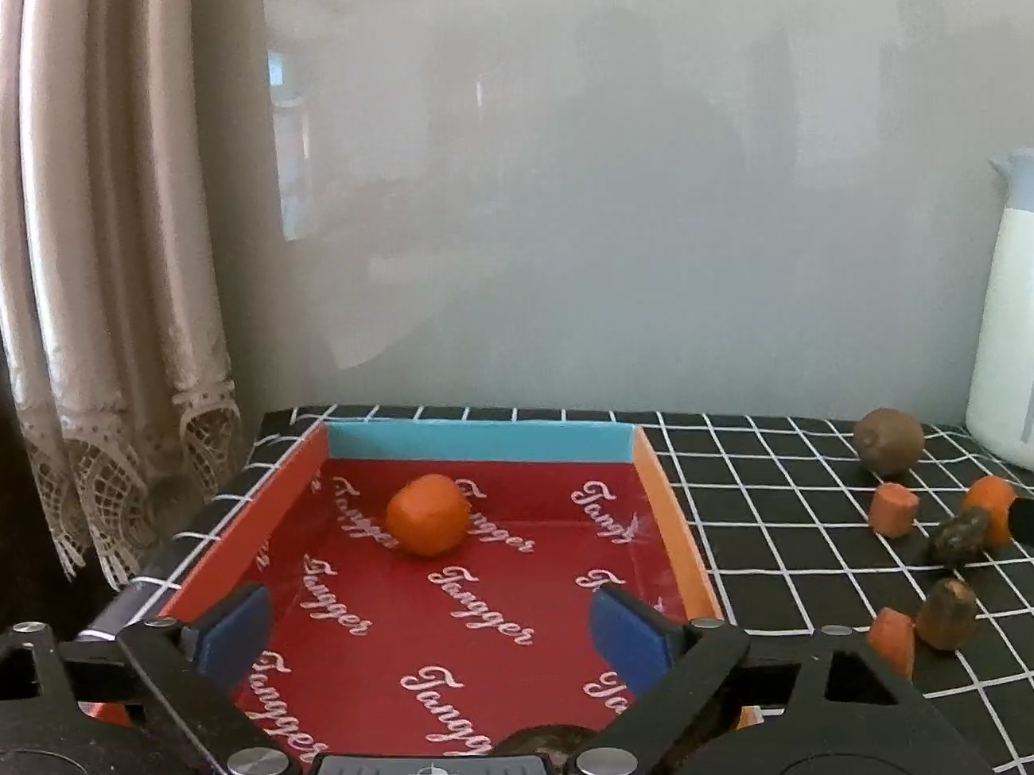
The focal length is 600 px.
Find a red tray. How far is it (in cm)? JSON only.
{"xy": [677, 536], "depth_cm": 20.3}
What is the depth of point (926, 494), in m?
0.305
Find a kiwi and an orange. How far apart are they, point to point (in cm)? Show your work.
Kiwi: at (889, 442), depth ≈ 31.5 cm
Orange: at (428, 516), depth ≈ 28.4 cm
Gap in the image plane ≈ 31.1 cm
Depth gap = 31.5 - 28.4 = 3.1 cm
Straight-line distance = sqrt(gap in the image plane^2 + depth gap^2) = sqrt(31.1^2 + 3.1^2) = 31.3 cm
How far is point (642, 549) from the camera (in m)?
0.261
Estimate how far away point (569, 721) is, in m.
0.190
